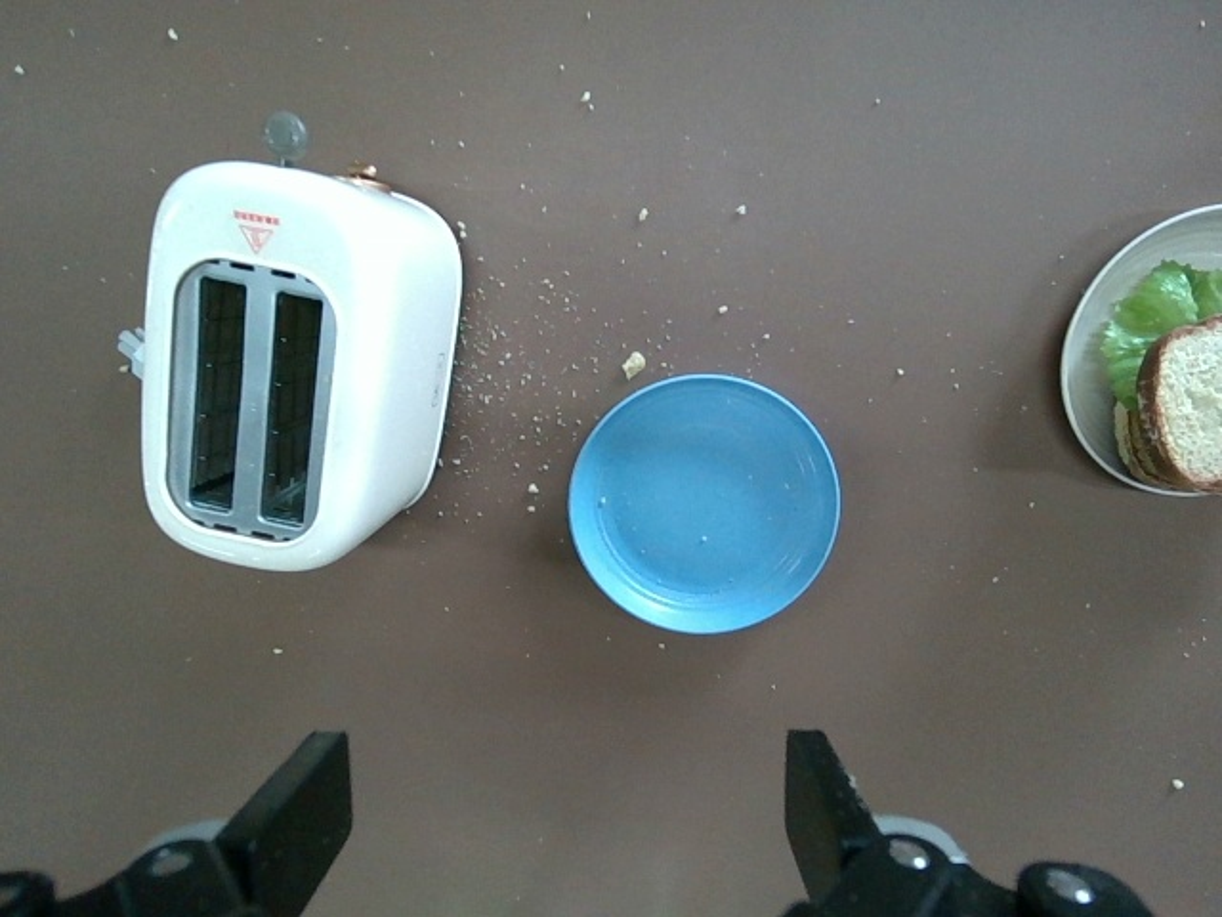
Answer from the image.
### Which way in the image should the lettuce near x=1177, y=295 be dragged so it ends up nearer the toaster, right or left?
Left

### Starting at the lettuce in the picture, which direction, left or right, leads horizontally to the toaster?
Left

